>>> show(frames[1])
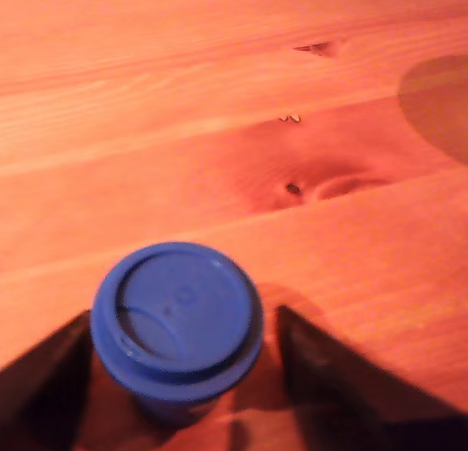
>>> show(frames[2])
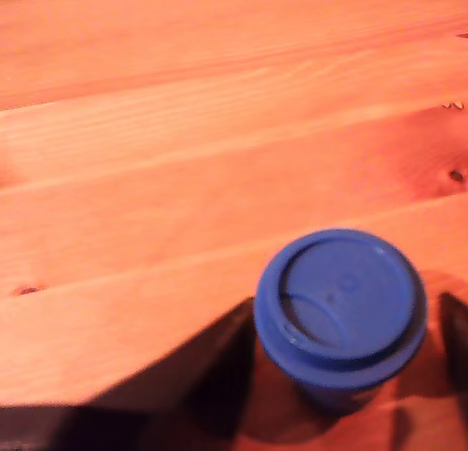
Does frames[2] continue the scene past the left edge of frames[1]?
yes

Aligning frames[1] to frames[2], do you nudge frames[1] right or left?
right

